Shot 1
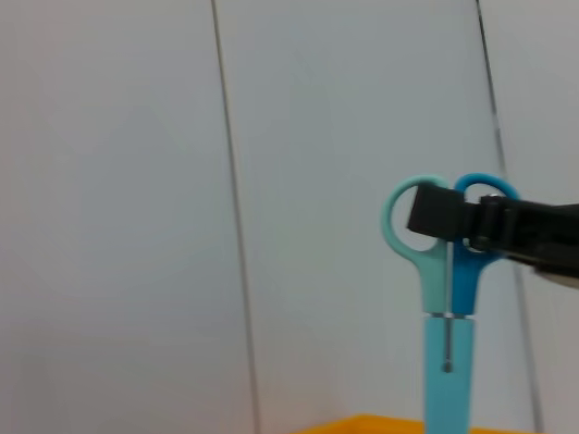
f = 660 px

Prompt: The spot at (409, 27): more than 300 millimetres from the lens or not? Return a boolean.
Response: True

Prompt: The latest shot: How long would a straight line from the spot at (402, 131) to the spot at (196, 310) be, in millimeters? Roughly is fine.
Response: Roughly 314 millimetres.

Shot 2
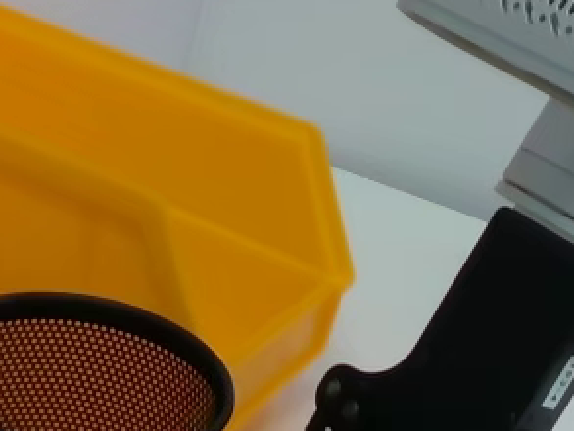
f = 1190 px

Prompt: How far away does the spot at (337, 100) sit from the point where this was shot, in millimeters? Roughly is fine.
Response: Roughly 859 millimetres.

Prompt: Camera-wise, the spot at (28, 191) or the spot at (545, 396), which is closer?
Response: The spot at (545, 396).

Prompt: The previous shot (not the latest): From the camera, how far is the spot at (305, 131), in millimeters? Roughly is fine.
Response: Roughly 600 millimetres.

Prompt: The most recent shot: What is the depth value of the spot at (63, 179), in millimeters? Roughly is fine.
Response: Roughly 414 millimetres.

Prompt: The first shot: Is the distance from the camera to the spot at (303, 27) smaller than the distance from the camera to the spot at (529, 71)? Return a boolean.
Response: True

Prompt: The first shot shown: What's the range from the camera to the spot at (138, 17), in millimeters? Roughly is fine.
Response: Roughly 501 millimetres.

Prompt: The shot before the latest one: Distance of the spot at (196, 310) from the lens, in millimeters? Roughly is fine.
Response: Roughly 497 millimetres.

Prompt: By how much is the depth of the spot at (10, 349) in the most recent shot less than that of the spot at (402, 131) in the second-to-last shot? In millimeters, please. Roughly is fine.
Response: 341 millimetres.

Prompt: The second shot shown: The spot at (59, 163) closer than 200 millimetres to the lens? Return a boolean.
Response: False

